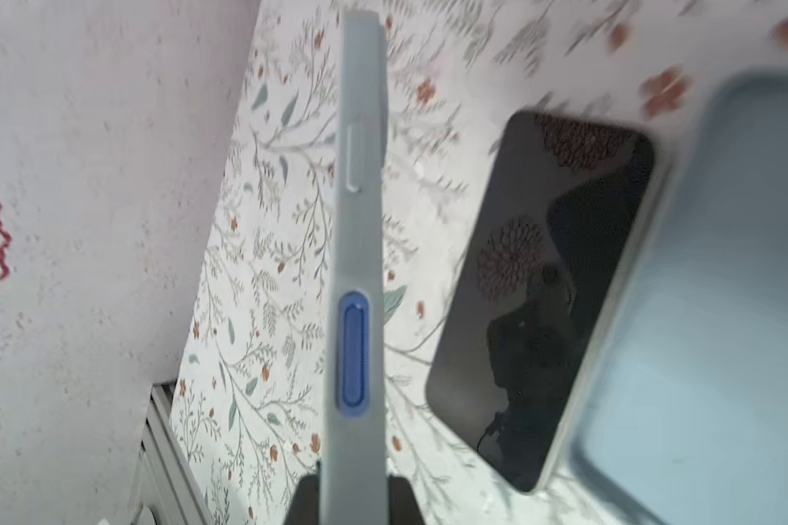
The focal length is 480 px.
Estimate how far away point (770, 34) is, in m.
0.160
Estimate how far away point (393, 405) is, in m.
0.277
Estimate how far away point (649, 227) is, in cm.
18.2
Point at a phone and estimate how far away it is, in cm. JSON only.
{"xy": [574, 171], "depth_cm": 20.0}
